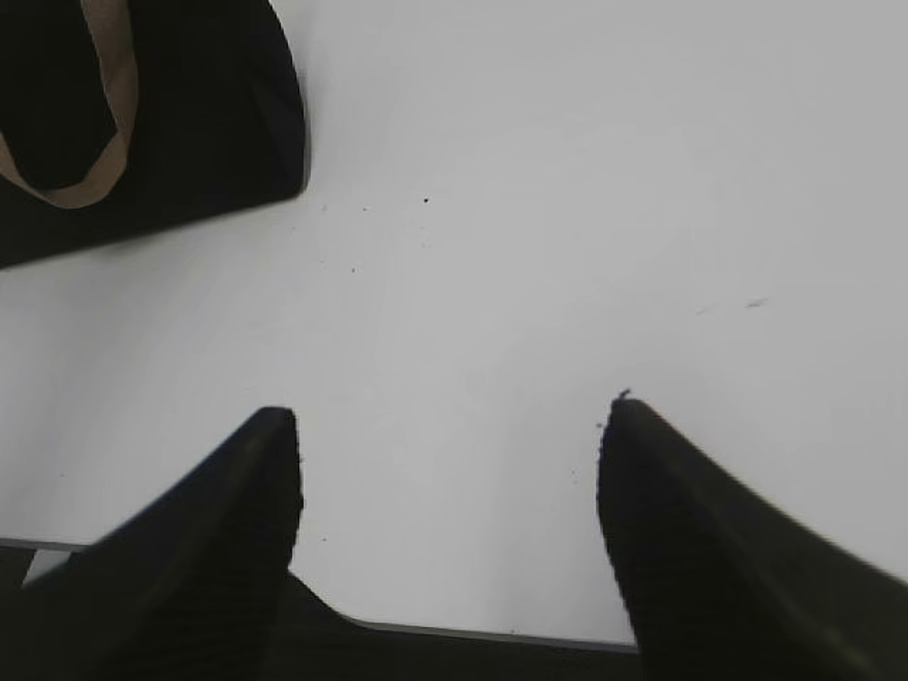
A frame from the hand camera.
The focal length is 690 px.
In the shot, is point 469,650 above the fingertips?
no
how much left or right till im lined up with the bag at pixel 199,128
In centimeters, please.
left by 15.4
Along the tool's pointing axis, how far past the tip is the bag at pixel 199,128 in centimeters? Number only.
36.2
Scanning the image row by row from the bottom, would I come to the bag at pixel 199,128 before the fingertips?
no
